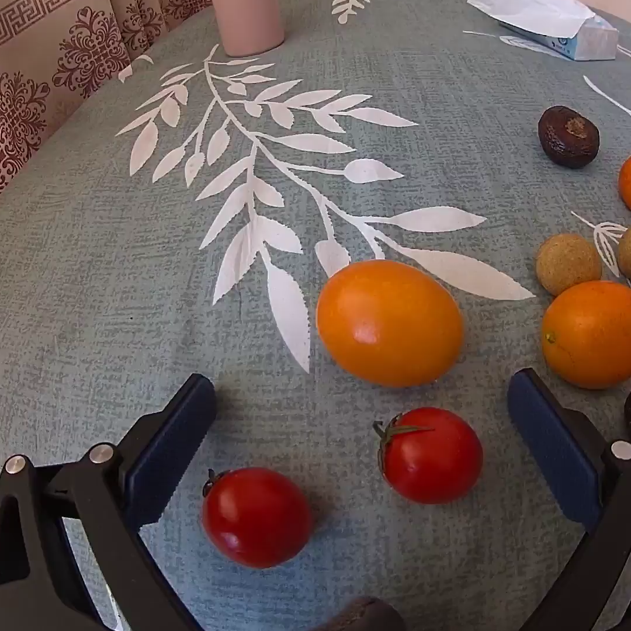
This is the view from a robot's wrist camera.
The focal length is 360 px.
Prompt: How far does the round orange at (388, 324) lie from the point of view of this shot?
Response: The camera depth at the round orange at (388, 324) is 4 inches.

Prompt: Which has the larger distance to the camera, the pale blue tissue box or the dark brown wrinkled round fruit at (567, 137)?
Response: Between the pale blue tissue box and the dark brown wrinkled round fruit at (567, 137), the greater distance from the camera belongs to the pale blue tissue box.

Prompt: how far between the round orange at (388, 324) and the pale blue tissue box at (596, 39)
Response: The real-world distance between the round orange at (388, 324) and the pale blue tissue box at (596, 39) is approximately 15 inches.

